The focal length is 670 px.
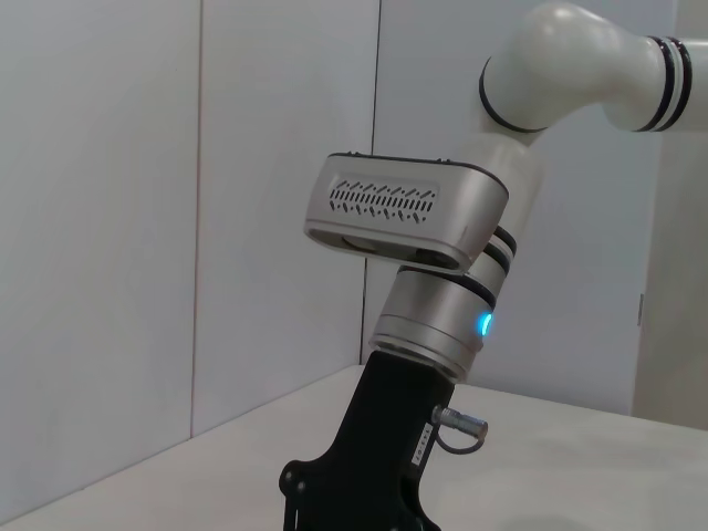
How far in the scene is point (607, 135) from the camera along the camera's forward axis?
2.957ft

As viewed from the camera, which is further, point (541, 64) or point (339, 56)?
point (339, 56)

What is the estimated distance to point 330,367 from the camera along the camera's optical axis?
98.5 centimetres

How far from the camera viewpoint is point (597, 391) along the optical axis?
933 mm

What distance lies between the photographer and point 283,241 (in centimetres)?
83.3

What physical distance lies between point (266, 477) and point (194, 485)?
6.6 centimetres

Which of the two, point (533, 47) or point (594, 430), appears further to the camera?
point (594, 430)

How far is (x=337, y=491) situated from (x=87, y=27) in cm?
40.8

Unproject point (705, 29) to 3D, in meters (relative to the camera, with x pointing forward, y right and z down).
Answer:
(1.611, 0.851, -0.569)

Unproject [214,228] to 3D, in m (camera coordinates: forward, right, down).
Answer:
(0.709, -0.139, -0.042)

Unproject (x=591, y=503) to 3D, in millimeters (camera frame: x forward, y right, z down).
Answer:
(625, 225, 217)

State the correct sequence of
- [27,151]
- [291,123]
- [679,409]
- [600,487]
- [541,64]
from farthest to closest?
[679,409]
[291,123]
[600,487]
[27,151]
[541,64]

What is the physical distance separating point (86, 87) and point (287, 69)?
0.304m

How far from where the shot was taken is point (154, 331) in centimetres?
64.5

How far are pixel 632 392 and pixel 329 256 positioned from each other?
45.1cm

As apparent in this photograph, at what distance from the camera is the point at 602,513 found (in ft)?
1.995

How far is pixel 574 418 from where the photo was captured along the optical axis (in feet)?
2.843

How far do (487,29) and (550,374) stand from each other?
1.618 ft

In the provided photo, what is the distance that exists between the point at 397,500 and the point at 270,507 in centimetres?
25.1

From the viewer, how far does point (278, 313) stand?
2.758 ft

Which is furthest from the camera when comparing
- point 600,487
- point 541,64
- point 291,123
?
point 291,123

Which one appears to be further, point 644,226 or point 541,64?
point 644,226

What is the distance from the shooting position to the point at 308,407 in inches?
33.03
